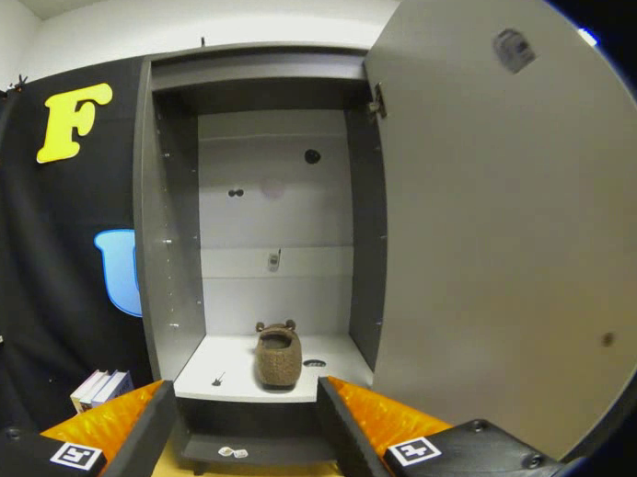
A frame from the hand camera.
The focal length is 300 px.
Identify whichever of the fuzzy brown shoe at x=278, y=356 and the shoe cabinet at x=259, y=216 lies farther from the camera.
That would be the shoe cabinet.

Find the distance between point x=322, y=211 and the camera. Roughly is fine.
About 69 cm from the camera.

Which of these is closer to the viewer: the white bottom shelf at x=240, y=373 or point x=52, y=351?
The white bottom shelf at x=240, y=373 is in front.

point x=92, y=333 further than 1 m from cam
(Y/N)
N

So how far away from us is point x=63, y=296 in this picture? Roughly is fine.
I'd estimate 62 cm.

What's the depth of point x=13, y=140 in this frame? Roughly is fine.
57 cm.

